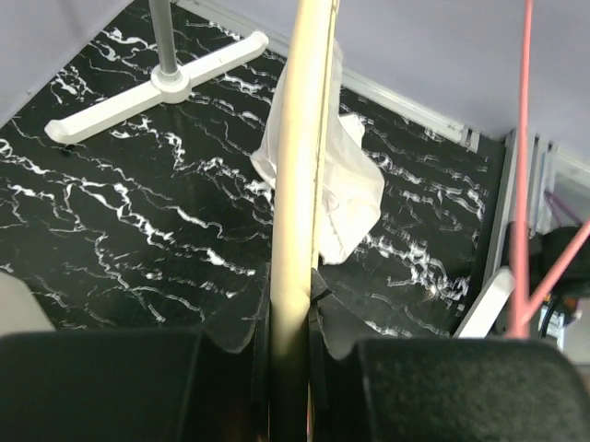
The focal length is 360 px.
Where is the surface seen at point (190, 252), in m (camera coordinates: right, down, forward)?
(-0.141, 0.038, 0.479)

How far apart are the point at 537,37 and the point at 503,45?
4.6 cm

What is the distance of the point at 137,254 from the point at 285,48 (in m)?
0.454

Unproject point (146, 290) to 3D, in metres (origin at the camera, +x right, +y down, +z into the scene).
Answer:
(-0.189, 0.083, 0.450)

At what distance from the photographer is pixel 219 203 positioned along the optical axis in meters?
0.513

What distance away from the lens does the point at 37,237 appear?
0.447m

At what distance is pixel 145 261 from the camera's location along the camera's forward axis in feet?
1.517

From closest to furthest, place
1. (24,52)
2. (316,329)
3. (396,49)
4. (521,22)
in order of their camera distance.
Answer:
(316,329)
(24,52)
(521,22)
(396,49)

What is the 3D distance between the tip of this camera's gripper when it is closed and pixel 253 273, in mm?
344

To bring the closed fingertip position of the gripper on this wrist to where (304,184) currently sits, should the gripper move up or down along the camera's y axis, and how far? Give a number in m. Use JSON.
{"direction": "up", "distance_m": 0.031}

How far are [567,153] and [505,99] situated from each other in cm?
17.6

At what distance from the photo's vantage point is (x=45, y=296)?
0.424 metres

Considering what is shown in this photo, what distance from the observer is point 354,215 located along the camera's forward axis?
1.755 ft

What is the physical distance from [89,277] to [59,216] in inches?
3.68

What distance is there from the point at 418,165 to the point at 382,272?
20.8 cm

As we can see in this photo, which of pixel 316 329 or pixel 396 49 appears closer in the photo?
pixel 316 329

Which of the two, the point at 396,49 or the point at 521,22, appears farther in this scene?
the point at 396,49

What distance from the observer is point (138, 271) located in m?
0.457

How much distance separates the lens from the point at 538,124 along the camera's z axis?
0.678 m

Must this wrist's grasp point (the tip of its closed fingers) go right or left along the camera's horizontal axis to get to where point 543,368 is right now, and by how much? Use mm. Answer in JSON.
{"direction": "right", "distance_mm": 24}

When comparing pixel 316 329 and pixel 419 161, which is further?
pixel 419 161

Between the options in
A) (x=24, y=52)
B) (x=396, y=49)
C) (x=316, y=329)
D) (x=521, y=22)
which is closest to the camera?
(x=316, y=329)

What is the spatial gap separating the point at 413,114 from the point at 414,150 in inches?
3.11

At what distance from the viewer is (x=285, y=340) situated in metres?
0.099

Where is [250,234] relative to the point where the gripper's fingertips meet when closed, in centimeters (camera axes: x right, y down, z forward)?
(-6.3, -0.5, 35.6)

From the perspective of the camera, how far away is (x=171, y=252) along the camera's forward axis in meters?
0.473

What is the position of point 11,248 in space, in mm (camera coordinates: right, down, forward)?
(-350, 29, 436)
